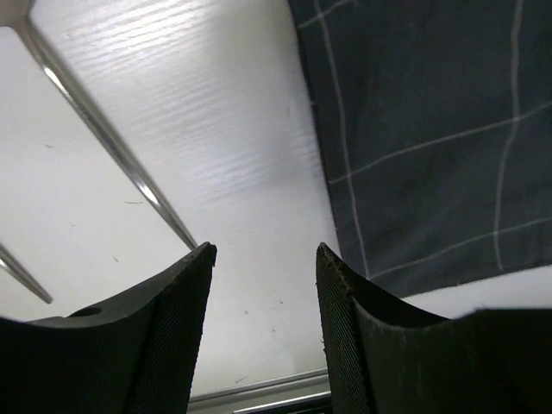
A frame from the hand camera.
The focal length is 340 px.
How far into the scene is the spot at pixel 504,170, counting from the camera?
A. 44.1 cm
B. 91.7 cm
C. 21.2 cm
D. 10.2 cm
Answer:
C. 21.2 cm
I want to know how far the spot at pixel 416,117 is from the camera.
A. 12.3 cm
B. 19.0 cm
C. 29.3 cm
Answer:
B. 19.0 cm
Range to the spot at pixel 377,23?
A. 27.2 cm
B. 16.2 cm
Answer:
B. 16.2 cm
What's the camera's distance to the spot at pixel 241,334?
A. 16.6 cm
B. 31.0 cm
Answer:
B. 31.0 cm
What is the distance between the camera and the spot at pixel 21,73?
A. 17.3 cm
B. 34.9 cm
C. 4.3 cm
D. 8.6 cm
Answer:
A. 17.3 cm
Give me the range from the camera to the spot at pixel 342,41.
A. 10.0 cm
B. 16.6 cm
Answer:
B. 16.6 cm
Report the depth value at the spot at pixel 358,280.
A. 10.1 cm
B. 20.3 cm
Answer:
A. 10.1 cm
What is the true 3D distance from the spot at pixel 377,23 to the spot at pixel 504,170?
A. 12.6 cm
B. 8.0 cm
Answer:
A. 12.6 cm
